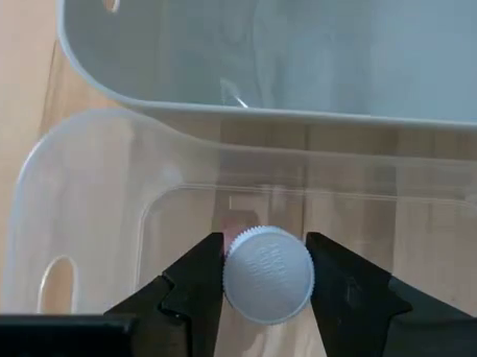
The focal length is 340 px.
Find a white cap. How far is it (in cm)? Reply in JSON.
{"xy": [266, 274], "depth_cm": 8.7}
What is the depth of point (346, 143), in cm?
11.3
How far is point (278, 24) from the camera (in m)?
0.168
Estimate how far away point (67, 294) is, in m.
0.152
